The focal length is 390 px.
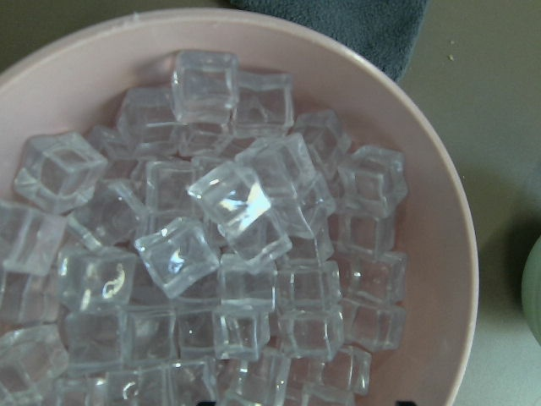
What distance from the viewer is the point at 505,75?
10.98 inches

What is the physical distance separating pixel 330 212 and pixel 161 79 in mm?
90

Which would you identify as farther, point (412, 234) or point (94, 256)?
point (412, 234)

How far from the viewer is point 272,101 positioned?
0.156 meters

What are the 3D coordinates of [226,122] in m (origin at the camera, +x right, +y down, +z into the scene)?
(-0.018, -0.032, 0.159)

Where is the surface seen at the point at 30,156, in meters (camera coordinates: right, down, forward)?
(-0.085, -0.016, 0.138)

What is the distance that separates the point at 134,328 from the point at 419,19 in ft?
0.761

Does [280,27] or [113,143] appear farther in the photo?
[113,143]

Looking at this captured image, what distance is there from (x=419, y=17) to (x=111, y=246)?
21.6 centimetres

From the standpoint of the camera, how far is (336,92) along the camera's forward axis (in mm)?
154

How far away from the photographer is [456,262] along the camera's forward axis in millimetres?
162

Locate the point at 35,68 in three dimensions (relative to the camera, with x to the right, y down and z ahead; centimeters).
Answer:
(-6.6, -3.7, 11.0)

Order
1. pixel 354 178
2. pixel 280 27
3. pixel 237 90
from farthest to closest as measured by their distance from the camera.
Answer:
pixel 354 178 > pixel 237 90 > pixel 280 27

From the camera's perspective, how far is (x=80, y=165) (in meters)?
0.144

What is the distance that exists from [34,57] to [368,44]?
7.19 inches

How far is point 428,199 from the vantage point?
0.536 feet

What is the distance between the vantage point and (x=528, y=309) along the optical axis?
273 mm

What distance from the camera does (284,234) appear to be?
0.165 metres

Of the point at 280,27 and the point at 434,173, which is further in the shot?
the point at 434,173

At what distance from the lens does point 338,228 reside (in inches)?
7.11

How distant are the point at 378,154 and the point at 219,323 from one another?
10.0cm

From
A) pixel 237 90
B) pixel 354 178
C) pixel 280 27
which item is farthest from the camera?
pixel 354 178

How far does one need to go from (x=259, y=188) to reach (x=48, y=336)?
0.099 m
